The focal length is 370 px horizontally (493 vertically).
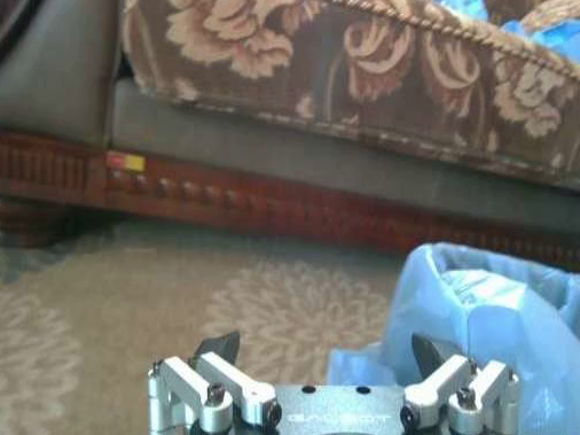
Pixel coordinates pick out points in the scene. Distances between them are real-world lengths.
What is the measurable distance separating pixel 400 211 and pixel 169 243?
50.5cm

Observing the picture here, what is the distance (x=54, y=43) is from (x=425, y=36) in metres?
0.609

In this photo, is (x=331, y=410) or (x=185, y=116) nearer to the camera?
(x=331, y=410)

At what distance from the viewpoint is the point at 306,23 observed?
0.600 meters

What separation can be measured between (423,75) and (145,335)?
0.573 meters

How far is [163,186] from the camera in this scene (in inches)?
26.73

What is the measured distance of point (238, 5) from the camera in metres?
0.570

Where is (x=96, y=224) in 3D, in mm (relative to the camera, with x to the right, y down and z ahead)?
(-406, 11, 806)

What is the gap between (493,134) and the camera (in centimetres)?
72.5

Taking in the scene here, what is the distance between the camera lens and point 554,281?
1.036 ft

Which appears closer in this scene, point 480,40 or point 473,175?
point 480,40

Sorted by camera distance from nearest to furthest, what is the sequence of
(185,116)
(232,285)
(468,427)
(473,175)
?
(468,427), (185,116), (232,285), (473,175)

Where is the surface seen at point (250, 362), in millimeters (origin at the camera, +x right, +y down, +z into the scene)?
(-60, 166, 575)

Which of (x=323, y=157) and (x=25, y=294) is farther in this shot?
(x=323, y=157)

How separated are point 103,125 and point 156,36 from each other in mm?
167

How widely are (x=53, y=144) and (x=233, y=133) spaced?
0.290 m

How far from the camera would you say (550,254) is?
3.197 feet

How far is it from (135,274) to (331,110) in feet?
1.356

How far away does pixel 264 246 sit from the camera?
0.894 m

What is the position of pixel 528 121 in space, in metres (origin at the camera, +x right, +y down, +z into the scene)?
(0.495, -0.150, 0.745)

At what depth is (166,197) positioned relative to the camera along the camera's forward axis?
0.685 m

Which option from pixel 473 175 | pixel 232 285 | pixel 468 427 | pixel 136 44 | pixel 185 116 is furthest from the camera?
pixel 473 175

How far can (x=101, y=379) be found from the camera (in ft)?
1.610
